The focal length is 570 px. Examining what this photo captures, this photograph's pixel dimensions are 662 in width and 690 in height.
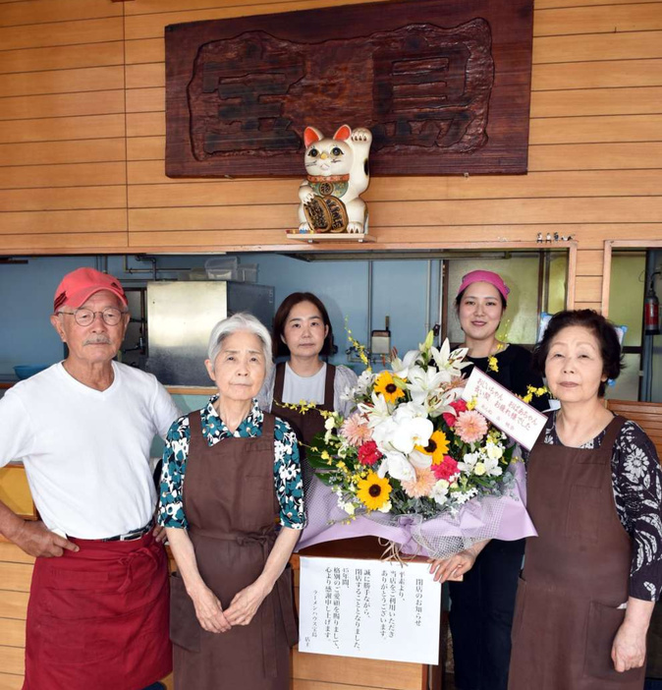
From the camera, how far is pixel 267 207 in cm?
308

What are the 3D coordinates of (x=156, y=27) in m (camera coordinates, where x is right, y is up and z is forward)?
(-0.95, 1.74, 3.11)

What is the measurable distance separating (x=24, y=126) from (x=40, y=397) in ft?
7.42

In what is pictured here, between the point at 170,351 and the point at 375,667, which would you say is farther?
the point at 170,351

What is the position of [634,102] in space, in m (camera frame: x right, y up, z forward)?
(1.45, 1.16, 2.73)

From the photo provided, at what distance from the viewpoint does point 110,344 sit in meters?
1.87

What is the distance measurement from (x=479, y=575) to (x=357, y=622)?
62 centimetres

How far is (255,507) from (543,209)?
2.09 m

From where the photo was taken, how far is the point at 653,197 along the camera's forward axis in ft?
9.05

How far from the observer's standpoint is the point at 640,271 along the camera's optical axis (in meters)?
5.63

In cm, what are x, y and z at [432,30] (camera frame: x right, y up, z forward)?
(50, 154, 280)

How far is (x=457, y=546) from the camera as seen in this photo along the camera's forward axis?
1660 millimetres

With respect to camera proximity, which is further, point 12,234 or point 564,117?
point 12,234

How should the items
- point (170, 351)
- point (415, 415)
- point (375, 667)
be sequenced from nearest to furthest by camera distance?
point (415, 415), point (375, 667), point (170, 351)

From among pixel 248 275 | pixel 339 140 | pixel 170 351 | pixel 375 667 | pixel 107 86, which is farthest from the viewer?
pixel 248 275

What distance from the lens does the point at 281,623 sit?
1763 millimetres

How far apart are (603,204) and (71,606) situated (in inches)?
111

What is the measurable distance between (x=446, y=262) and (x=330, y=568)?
4.42 meters

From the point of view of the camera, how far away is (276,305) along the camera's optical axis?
6070 millimetres

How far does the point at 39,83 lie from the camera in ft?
10.7

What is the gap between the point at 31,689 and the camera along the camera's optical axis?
1.83 meters

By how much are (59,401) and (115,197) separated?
71.1 inches
